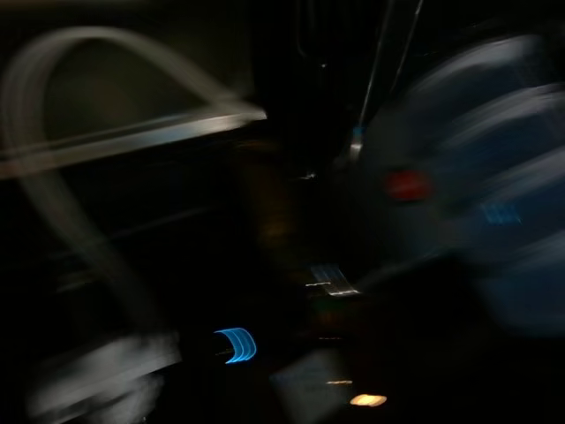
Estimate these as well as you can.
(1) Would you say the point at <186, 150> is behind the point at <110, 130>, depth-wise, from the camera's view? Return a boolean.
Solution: True
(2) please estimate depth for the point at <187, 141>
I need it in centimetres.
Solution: 46.6
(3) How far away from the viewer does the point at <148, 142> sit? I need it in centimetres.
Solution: 44.2
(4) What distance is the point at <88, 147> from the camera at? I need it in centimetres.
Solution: 41.0
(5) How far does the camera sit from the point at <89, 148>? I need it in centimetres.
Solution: 41.1
